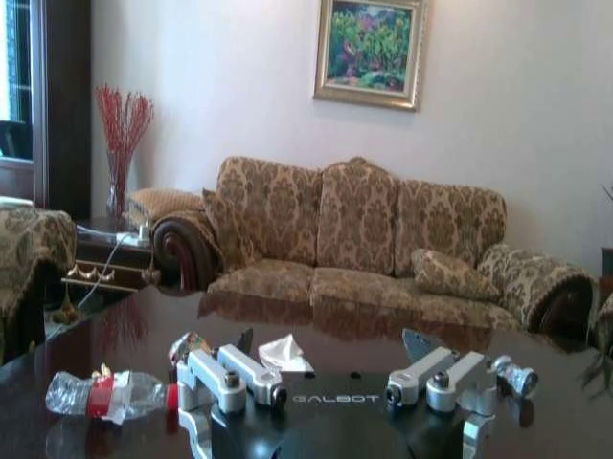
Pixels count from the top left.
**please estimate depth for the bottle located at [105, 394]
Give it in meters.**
Around 0.520 m.

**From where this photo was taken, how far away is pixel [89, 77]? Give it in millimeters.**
Around 2396 mm.

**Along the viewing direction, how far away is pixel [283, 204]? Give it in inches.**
Around 84.1 in.

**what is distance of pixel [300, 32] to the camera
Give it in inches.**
Around 92.1 in.

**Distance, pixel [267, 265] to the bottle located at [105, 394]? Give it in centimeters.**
Around 133.6 cm.

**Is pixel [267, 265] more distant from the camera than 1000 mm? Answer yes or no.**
Yes.

